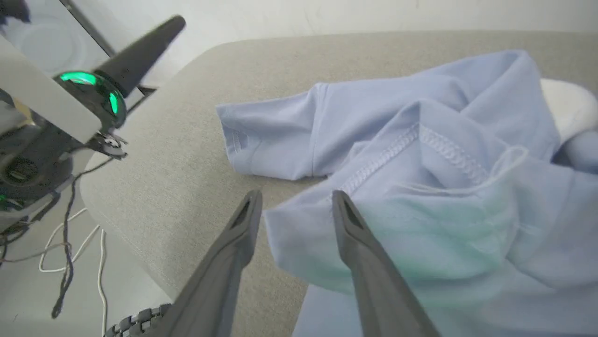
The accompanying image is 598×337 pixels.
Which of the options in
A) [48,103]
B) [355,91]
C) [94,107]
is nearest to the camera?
[48,103]

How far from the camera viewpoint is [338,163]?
8.10 inches

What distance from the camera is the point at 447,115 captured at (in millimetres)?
119

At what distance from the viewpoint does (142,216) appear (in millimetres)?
266

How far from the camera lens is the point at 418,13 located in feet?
1.50

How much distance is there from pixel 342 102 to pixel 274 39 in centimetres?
29.9

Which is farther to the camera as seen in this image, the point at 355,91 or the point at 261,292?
the point at 355,91

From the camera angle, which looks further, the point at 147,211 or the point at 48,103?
the point at 147,211

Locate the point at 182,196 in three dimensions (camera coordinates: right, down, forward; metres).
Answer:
(-0.131, 0.032, 0.261)

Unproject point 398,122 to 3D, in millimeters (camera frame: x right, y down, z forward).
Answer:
(63, -29, 143)

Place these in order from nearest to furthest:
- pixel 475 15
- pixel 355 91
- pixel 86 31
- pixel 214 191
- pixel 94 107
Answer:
pixel 94 107 < pixel 355 91 < pixel 214 191 < pixel 475 15 < pixel 86 31

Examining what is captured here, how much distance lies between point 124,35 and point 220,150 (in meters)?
1.31

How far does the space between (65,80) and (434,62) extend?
1.113ft

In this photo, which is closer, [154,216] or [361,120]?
[361,120]

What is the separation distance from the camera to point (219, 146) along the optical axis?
0.28 metres

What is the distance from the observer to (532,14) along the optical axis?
0.36 meters

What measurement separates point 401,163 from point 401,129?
0.96 inches

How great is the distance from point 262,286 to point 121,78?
0.20m

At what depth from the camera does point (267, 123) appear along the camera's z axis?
237 mm

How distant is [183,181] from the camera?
0.899 feet

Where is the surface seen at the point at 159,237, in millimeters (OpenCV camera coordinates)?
(-147, 73, 242)

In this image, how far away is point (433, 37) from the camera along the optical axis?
294mm
